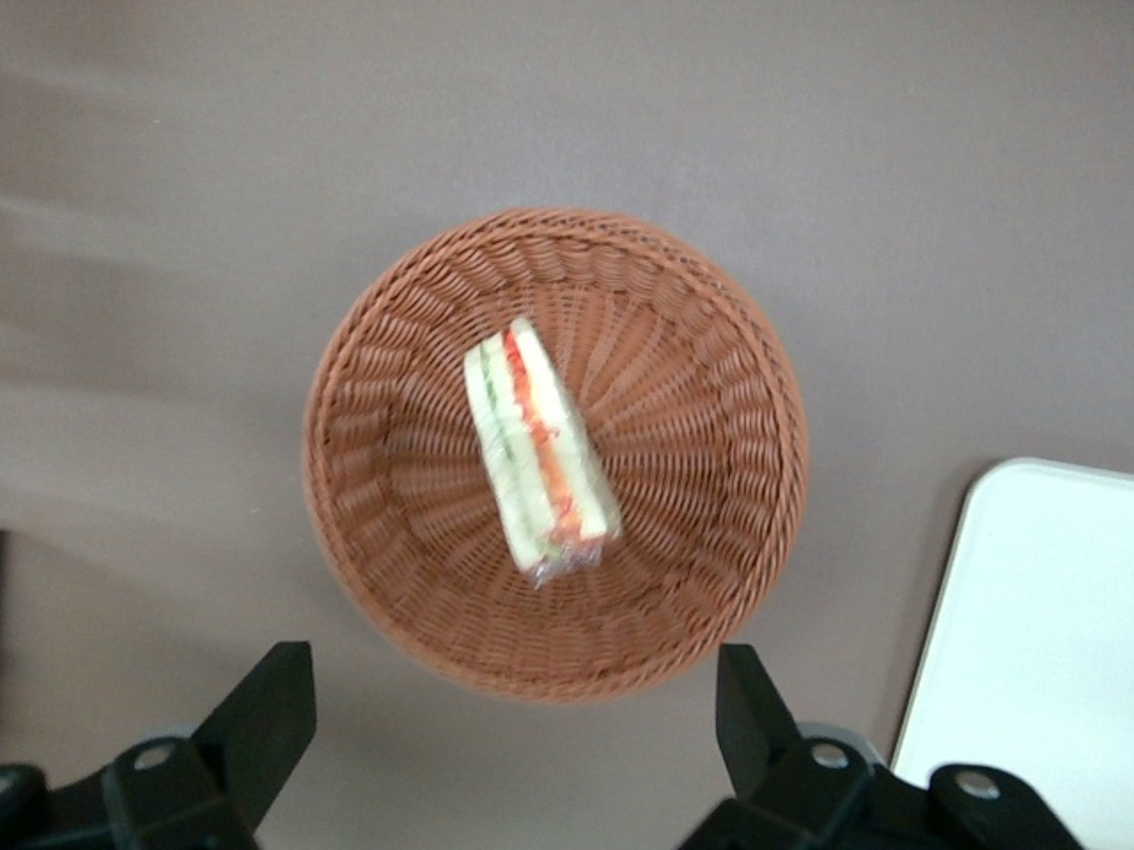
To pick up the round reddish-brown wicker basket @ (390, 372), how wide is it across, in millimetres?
290 mm
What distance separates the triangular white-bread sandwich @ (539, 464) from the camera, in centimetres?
34.8 cm
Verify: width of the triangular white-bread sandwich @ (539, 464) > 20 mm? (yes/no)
yes
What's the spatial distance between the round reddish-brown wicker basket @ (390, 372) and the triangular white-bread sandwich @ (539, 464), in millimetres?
134 mm
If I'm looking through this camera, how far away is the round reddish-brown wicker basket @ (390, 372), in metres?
0.425 m
